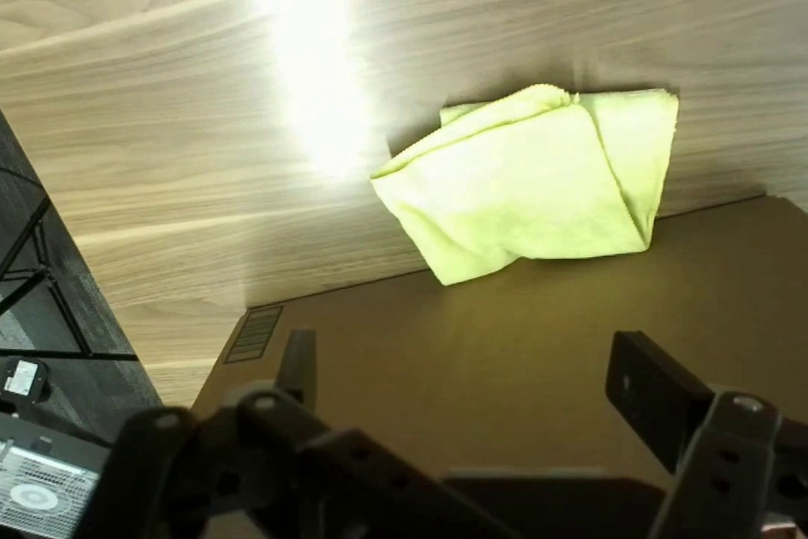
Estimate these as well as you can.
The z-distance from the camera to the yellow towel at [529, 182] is 15.9 inches.
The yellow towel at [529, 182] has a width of 4.8 inches.
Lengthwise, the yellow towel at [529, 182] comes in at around 8.1 inches.
